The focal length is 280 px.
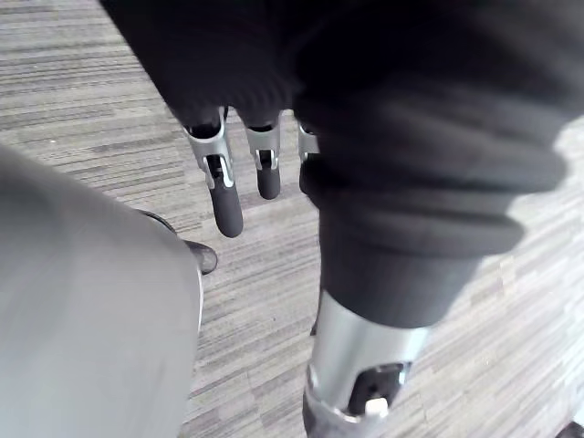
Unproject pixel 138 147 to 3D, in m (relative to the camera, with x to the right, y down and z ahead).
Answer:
(-0.308, -0.159, 0.530)

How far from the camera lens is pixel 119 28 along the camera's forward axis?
6.0 centimetres

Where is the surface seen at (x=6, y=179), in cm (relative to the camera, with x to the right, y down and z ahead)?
(-10.7, -1.9, 10.0)

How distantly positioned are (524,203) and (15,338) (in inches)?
50.14

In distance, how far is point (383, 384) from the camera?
74 millimetres

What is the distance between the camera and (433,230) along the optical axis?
55mm

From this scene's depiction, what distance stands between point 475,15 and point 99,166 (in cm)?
62.3

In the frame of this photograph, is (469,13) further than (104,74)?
No

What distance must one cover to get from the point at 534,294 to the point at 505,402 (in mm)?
416

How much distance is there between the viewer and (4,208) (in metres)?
0.093

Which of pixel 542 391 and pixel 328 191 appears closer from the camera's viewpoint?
pixel 328 191

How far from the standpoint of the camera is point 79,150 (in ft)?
1.645

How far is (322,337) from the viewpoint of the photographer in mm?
76

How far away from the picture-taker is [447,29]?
4.4 centimetres

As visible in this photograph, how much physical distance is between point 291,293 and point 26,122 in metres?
0.597

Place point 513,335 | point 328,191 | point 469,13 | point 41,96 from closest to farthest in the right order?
point 469,13
point 328,191
point 41,96
point 513,335

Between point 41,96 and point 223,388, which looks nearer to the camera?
point 41,96

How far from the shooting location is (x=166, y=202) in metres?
0.562

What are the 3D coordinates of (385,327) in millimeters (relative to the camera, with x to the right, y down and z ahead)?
(21, 23, 66)

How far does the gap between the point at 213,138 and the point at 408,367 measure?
0.354 ft

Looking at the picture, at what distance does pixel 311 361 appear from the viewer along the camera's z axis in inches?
3.31

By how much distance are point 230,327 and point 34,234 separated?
552mm

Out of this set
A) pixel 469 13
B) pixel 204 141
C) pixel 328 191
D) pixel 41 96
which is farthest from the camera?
pixel 41 96
